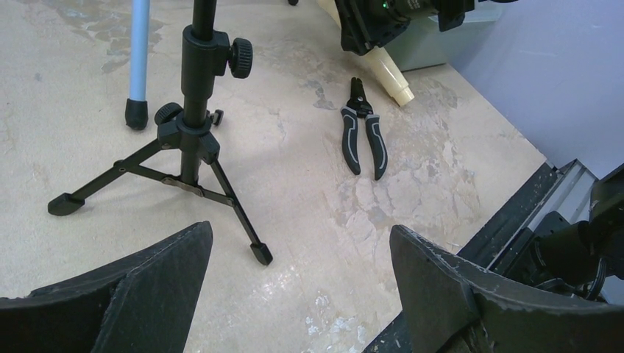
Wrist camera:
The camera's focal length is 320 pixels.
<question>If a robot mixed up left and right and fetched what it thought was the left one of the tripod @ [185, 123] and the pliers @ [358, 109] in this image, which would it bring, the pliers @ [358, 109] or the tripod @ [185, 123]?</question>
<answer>The pliers</answer>
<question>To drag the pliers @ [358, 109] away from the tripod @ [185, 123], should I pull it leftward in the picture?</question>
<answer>No</answer>
